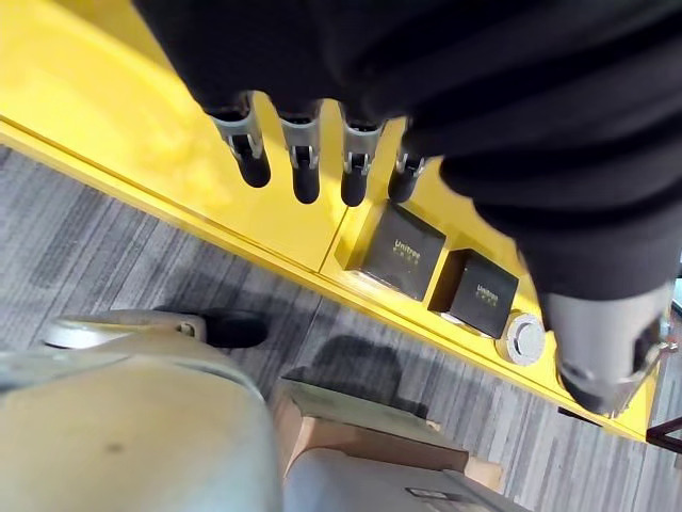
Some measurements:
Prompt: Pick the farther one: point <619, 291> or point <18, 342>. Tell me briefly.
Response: Point <18, 342> is deeper.

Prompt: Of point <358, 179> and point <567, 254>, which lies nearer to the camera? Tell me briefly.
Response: Point <567, 254>, I think.

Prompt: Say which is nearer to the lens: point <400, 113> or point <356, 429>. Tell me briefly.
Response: That would be point <400, 113>.

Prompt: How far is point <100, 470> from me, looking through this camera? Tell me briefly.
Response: The camera is 137 mm from point <100, 470>.

